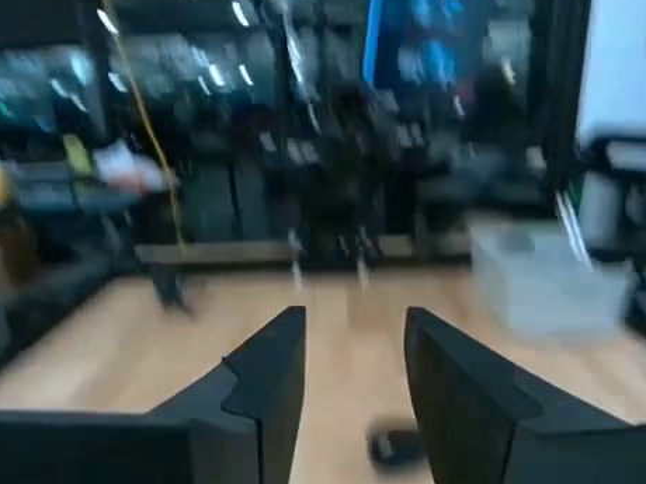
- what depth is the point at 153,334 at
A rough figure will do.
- 58 centimeters.
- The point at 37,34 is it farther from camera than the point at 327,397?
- Yes.
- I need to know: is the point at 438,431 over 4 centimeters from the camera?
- Yes.
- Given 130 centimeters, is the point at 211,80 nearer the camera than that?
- No.
